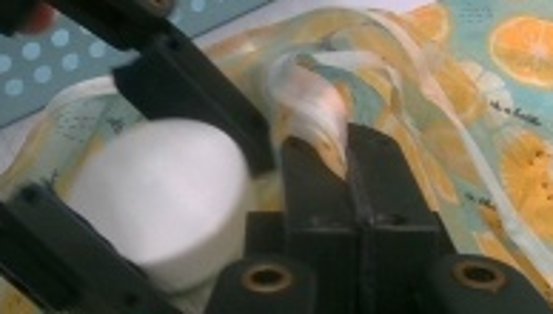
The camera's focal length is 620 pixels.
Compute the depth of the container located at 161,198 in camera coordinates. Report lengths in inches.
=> 4.4
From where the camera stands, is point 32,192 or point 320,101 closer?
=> point 32,192
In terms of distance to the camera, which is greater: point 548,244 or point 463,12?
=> point 463,12
